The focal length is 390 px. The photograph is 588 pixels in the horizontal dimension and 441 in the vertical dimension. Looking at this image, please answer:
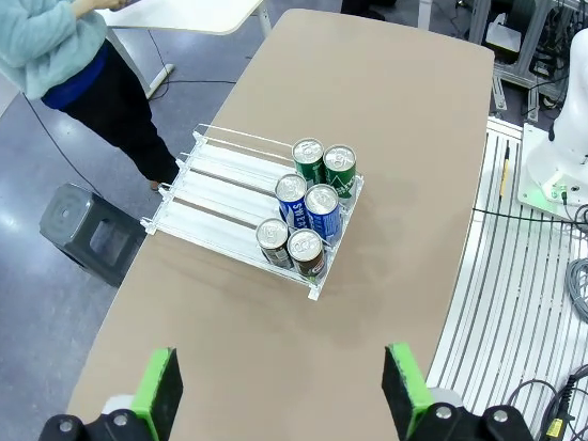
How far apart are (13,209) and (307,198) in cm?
234.0

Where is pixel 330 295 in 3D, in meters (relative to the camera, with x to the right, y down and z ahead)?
(0.065, 0.130, 0.658)

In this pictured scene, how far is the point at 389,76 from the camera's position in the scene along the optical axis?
848 millimetres

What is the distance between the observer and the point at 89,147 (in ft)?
6.95

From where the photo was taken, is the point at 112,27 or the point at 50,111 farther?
the point at 50,111

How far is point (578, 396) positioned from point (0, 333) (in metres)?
2.53

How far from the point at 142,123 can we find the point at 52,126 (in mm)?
1514

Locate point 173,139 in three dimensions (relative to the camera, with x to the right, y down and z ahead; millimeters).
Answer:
(-671, -460, 2056)

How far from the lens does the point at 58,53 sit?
872 millimetres

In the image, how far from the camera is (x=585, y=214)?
760 mm

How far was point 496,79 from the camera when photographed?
71.49 inches

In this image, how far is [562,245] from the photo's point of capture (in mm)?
758

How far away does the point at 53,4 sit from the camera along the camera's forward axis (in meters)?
0.80

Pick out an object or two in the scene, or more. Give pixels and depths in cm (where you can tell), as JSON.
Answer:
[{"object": "dispenser", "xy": [222, 183], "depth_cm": 77.7}, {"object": "grey stool", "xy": [94, 231]}]

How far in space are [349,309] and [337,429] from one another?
0.21 meters

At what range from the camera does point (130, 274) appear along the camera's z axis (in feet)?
2.37

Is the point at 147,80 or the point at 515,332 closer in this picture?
the point at 515,332

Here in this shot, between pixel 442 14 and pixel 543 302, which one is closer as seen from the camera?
pixel 543 302
